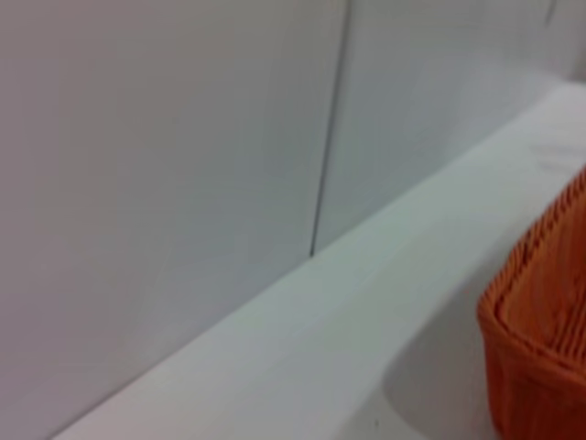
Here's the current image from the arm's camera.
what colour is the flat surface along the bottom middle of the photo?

white or very light grey

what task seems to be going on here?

you can't really tell, since nothing is being held or moved in view.

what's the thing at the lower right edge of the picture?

it looks like a woven basket, partly cut off by the edge of the photo.

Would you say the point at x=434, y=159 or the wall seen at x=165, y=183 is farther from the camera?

The point at x=434, y=159.

